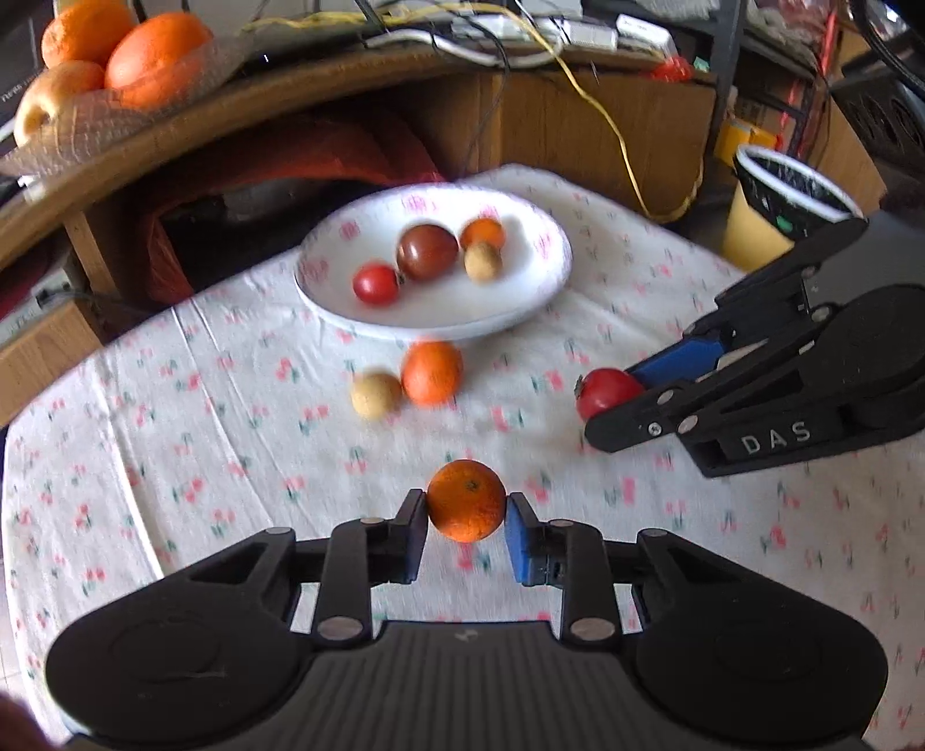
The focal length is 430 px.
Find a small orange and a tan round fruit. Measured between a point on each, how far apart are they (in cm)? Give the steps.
Small orange: at (467, 502), depth ≈ 14.7 cm
Tan round fruit: at (374, 394), depth ≈ 21.2 cm
Gap across the image ≈ 5.9 cm
Depth gap = 21.2 − 14.7 = 6.5 cm
Total distance = √(gap across the image² + depth gap²) = √(5.9² + 6.5²) = 8.8 cm
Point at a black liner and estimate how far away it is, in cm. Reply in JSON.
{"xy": [775, 213], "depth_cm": 50.4}
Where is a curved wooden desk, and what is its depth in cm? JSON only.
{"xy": [288, 86], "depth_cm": 24.1}
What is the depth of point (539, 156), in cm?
44.0
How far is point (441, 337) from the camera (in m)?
0.22
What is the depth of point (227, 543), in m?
0.17
